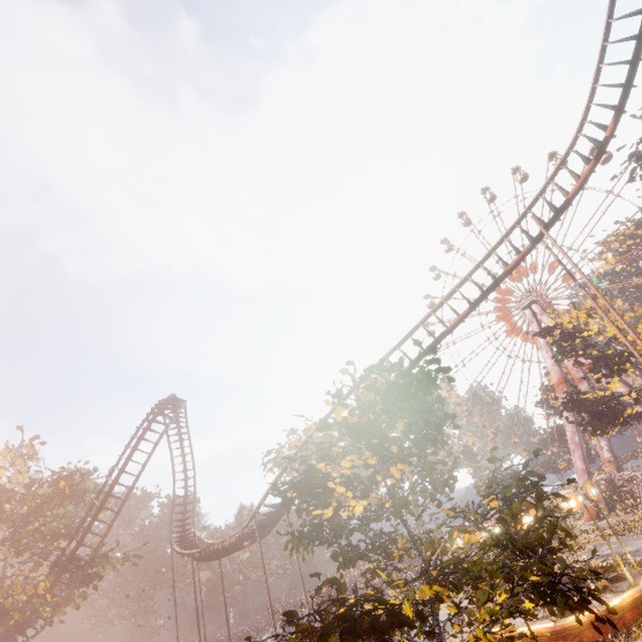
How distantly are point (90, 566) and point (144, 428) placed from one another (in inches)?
423

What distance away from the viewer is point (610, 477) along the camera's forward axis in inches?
1659

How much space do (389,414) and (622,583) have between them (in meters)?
17.8

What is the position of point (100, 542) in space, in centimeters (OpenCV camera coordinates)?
(-1637, 1662, 2797)

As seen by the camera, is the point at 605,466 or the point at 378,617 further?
the point at 605,466

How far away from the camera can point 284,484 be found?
740cm

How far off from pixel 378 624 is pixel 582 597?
2807 mm

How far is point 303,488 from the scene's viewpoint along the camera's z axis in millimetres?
6581

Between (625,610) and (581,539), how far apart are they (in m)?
27.4

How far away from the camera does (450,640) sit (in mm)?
21020

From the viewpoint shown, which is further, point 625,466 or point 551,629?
point 625,466

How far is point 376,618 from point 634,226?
87026mm

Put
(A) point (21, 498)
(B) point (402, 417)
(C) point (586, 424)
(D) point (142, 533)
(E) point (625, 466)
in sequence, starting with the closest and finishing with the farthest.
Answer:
(B) point (402, 417) → (C) point (586, 424) → (A) point (21, 498) → (E) point (625, 466) → (D) point (142, 533)

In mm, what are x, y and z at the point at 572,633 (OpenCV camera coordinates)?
(9744, 12102, 13625)

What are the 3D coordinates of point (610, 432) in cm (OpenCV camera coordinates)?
(2721, 1056, 3328)

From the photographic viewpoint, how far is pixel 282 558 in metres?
79.3

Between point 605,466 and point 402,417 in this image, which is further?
point 605,466

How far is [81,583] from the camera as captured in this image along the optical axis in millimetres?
28403

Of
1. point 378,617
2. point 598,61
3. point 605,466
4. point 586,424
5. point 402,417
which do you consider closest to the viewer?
point 378,617

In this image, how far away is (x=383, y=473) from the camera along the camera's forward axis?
617cm

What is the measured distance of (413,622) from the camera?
459 cm

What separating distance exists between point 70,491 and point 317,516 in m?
34.5

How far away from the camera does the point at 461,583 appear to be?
5469 mm
